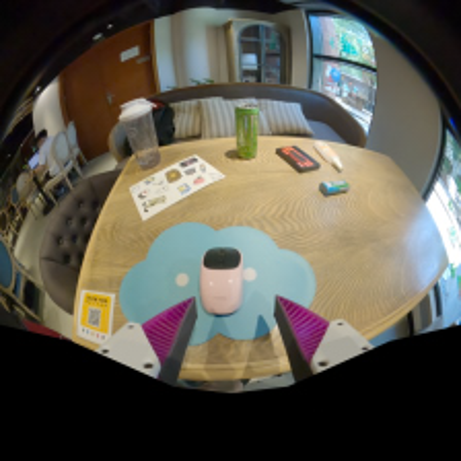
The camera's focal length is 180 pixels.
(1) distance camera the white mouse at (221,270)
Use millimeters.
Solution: Estimated at 236 millimeters.
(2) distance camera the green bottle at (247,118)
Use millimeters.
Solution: Estimated at 369 millimeters.
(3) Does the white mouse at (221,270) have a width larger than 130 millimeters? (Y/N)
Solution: N
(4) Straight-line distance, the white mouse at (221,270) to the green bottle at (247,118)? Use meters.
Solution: Just about 0.351 meters.
